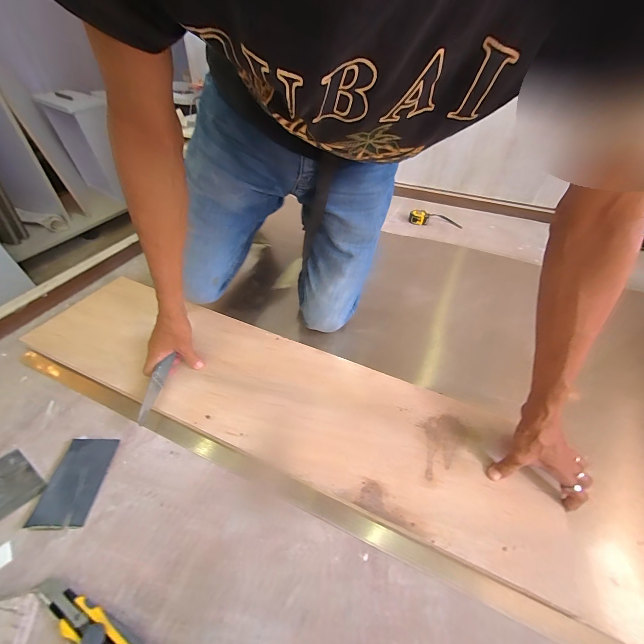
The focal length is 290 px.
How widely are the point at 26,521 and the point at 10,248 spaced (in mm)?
1386

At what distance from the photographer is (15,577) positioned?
0.324 metres

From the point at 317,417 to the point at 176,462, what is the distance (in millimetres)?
229

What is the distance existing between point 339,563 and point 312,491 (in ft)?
0.289

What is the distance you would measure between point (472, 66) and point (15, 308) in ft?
2.791

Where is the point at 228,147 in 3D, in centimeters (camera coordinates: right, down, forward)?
(-14.2, -26.5, 44.1)

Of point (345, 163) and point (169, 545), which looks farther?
point (345, 163)

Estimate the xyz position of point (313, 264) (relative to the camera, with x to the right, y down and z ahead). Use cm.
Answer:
(-1.7, -11.1, 56.1)

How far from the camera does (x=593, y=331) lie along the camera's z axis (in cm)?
33.1

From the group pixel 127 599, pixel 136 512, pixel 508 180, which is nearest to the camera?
pixel 127 599

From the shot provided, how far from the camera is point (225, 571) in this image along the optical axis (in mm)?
347

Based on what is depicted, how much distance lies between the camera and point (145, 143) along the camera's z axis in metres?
0.303

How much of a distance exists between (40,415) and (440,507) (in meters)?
0.645

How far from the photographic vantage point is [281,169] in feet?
1.511

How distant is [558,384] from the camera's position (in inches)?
14.31

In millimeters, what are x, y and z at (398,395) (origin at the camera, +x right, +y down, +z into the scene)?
(140, 137, 531)

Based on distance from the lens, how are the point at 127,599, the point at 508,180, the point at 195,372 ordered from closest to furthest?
the point at 127,599 < the point at 195,372 < the point at 508,180

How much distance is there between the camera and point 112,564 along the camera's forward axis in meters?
0.340

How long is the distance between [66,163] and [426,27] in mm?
2244

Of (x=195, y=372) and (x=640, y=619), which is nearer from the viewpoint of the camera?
(x=195, y=372)

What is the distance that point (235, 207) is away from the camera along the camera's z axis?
49.1 centimetres

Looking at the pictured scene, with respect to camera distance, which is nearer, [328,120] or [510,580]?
[328,120]

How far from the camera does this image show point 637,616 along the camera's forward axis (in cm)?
74.6
